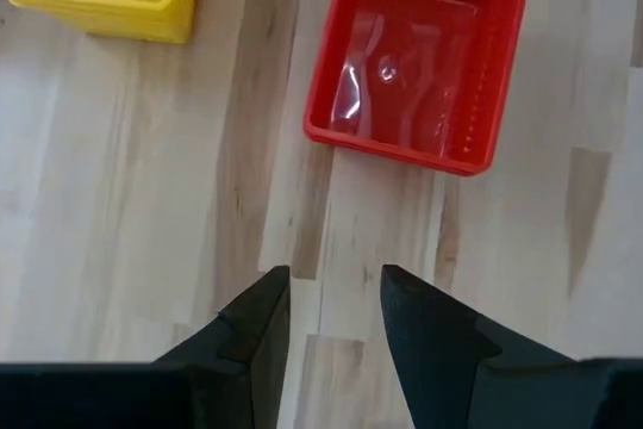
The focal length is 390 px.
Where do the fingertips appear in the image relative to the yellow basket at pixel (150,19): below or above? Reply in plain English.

In the image, the fingertips are below the yellow basket at pixel (150,19).

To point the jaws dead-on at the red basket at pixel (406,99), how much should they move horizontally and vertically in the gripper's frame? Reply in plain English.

68 mm to the right and 40 mm up, roughly.

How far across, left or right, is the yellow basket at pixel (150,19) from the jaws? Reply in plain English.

Close to 112 mm to the left.

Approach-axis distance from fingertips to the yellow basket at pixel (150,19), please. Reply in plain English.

182 mm or so.

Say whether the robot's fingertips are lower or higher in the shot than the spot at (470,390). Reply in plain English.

The robot's fingertips are higher in the shot.

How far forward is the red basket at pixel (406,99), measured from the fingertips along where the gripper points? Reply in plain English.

218 mm from the fingertips.

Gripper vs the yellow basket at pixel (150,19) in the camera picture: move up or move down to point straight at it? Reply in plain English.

That's a move up.

